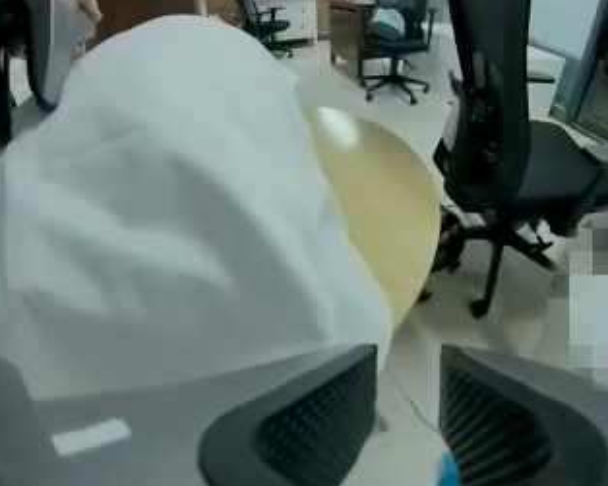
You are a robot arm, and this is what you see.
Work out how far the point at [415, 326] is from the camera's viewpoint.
96 cm

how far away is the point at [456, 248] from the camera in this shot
88 cm

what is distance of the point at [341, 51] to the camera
279 cm

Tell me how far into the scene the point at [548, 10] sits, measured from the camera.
138 cm

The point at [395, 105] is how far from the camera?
214 cm

